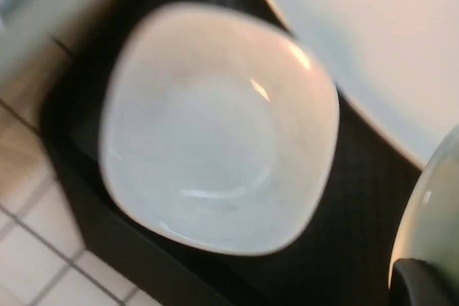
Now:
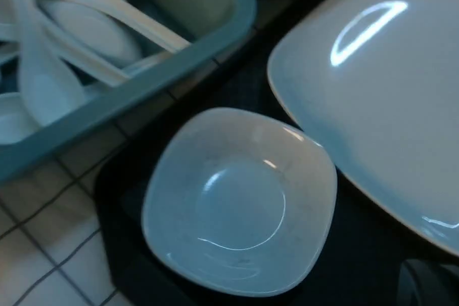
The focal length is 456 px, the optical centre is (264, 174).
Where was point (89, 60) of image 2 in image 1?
out of view
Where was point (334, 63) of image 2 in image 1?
out of view
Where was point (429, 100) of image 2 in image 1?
out of view
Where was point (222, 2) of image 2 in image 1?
out of view
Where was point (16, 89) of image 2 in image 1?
out of view
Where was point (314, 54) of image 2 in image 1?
out of view
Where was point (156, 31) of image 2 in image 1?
out of view
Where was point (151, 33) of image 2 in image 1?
out of view
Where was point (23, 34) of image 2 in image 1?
out of view
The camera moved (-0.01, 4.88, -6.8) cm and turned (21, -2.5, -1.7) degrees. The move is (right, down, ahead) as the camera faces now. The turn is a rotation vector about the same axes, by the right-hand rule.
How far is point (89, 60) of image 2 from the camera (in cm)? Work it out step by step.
Match in image 1: out of view, so can't triangulate
Estimated depth ~ 32.5 cm
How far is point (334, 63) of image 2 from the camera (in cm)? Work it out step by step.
Match in image 1: out of view, so can't triangulate
Estimated depth ~ 37.1 cm
